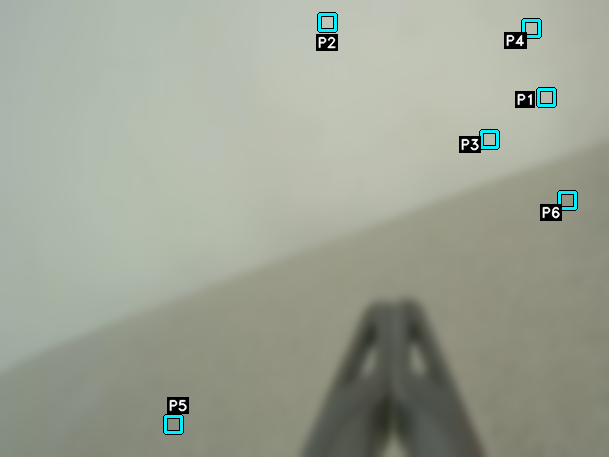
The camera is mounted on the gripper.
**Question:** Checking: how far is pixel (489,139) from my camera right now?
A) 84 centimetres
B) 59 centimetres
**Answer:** B

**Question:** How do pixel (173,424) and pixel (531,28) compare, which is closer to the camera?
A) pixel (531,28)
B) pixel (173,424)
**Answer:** B

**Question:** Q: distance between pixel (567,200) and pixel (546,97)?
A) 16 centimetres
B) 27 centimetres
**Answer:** B

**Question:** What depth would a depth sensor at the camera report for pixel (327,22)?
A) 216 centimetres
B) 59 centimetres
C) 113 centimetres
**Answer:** B

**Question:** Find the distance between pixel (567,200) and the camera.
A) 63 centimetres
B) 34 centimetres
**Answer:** B

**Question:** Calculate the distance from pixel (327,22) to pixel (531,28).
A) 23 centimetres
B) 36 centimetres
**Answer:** A

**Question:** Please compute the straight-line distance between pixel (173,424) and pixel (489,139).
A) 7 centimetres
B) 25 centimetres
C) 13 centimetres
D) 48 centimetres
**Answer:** D

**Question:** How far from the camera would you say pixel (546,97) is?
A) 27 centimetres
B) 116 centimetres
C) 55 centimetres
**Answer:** C

